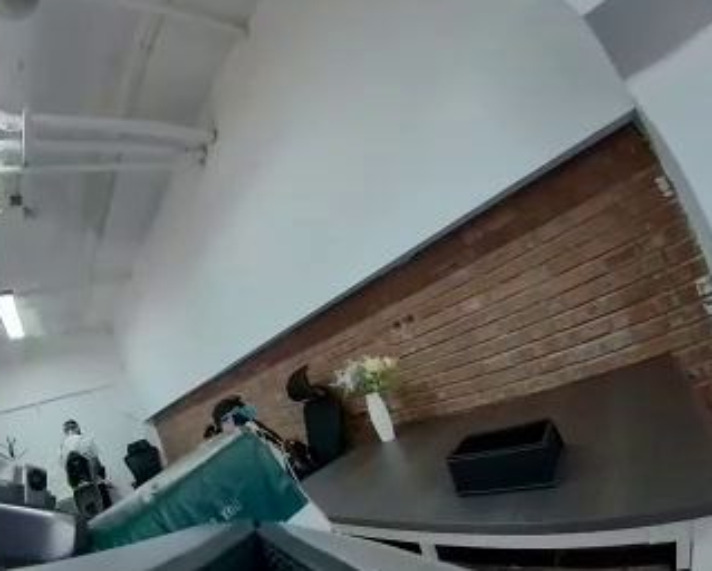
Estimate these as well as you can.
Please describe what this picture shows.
The picture shows a tilted view of an indoor workspace with a dark tabletop holding a black open box and a white vase of flowers, beside a wall that is part brick and part white, with office chairs and a person in the background.

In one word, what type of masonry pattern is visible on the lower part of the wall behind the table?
Brick

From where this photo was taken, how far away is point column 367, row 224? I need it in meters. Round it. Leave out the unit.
1.5

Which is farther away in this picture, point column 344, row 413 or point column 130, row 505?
point column 344, row 413

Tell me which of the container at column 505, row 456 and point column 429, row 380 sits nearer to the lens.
container at column 505, row 456

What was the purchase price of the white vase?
The photo cannot show that.

